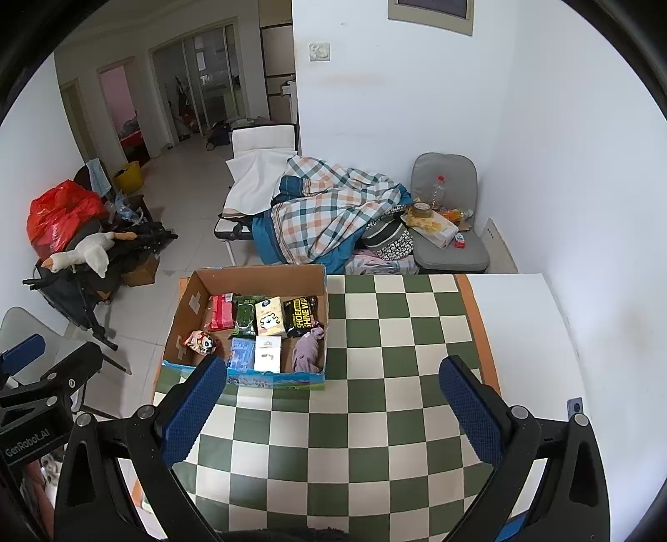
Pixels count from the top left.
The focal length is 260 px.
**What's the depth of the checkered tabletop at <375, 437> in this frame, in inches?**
approximately 17.1 in

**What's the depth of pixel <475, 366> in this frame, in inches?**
approximately 20.1 in

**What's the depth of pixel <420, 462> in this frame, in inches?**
approximately 15.5 in

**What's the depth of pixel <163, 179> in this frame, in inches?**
approximately 103.1 in

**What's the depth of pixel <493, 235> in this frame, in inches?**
approximately 41.9 in

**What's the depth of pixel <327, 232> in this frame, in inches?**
approximately 43.4 in

